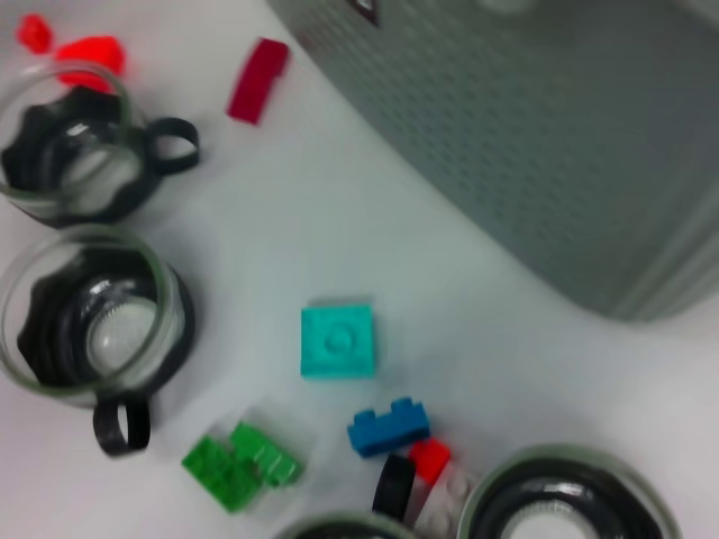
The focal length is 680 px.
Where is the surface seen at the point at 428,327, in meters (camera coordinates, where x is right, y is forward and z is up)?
(0.029, 0.314, -0.026)

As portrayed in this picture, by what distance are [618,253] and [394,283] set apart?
114 millimetres

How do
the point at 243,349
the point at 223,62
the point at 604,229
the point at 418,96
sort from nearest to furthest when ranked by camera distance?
the point at 604,229 < the point at 418,96 < the point at 243,349 < the point at 223,62

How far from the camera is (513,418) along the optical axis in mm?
295

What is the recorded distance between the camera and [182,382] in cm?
31.7

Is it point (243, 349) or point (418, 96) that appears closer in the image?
point (418, 96)

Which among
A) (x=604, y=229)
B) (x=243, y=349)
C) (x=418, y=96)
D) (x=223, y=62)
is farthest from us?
(x=223, y=62)

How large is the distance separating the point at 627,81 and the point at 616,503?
0.167 m

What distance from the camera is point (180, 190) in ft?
1.170

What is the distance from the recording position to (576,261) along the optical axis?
0.264 m

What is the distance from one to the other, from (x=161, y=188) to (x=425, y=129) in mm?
150

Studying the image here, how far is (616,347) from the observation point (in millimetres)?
302

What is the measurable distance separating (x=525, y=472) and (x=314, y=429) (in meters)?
0.093

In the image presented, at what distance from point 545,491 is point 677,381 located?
0.077 m

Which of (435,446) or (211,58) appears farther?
(211,58)

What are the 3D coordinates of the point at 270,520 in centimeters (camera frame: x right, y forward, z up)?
(-4.1, 29.0, -10.5)

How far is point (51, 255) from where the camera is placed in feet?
1.012

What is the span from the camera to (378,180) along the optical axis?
34.7 centimetres

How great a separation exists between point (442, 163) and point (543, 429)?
0.404 feet

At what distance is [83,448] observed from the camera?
0.310 m

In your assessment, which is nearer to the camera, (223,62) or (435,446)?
(435,446)

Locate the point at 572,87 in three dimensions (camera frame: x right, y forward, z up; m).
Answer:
(0.057, 0.190, 0.051)

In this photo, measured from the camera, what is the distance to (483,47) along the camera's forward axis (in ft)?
0.695
